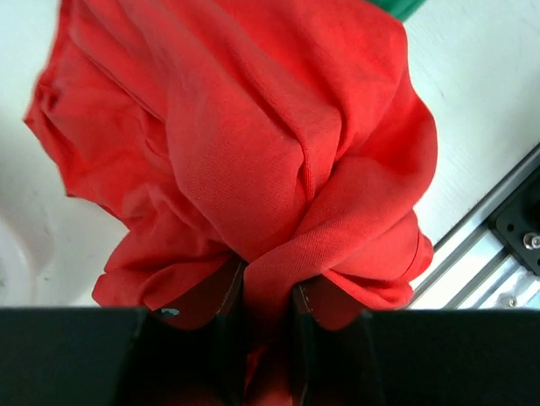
How far from the camera would you say the point at [60, 368] is? Report lengths in mm.
Answer:
31 mm
Guess how far the point at [486, 182] is from the lens. Report lengths in mm.
Answer:
288 mm
At what distance from the camera does the point at [304, 9] appear? Report lengths in mm.
Answer:
154 mm
What's the range from the camera to the point at [65, 88]? Report lengths in mm.
Answer:
222 mm
What's the camera's distance to the point at [226, 39]? Report lengths in mm.
Answer:
147 mm
What is the depth value of the point at [192, 16]? Report lengths in mm.
Answer:
156 mm
